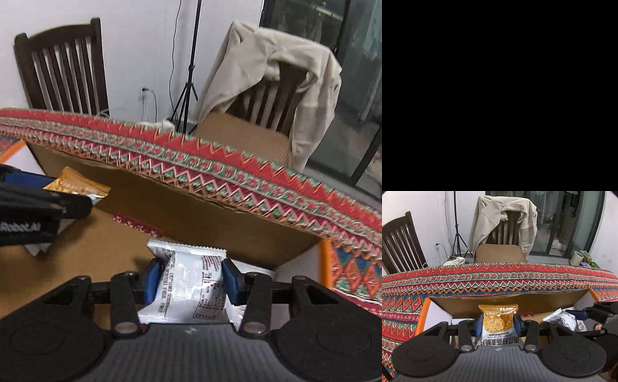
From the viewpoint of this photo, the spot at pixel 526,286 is 278 mm away.
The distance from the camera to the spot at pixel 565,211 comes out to 2184 mm.
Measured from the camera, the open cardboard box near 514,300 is 178 mm away.
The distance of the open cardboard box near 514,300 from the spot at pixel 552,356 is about 133 mm.
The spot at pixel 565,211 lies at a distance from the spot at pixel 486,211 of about 3037 mm.
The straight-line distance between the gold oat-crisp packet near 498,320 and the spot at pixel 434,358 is 99 mm.
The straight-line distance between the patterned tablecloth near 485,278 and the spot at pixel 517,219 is 760 mm.
